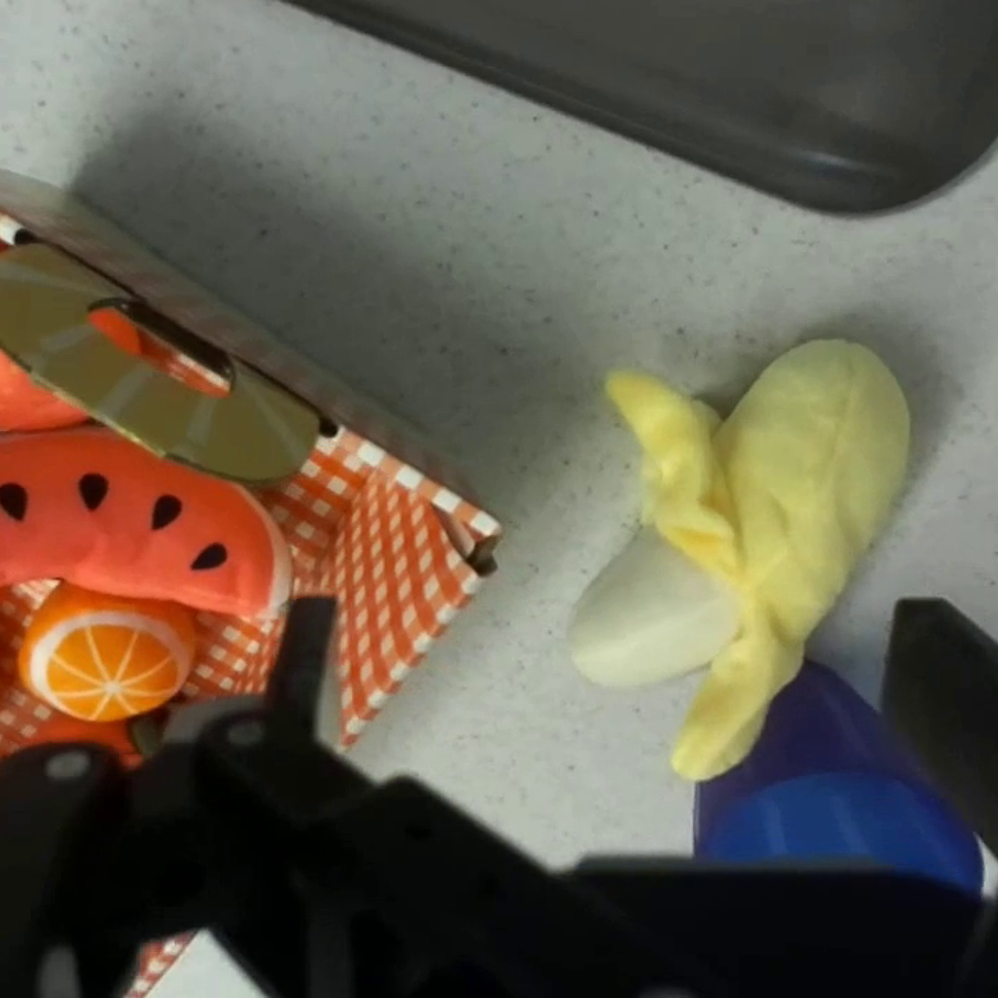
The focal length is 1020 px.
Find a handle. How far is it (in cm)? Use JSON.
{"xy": [244, 434], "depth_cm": 21.4}
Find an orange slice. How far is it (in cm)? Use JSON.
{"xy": [108, 649], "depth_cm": 33.0}
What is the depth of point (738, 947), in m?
0.09
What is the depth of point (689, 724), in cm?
27.9
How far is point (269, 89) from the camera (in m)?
0.30
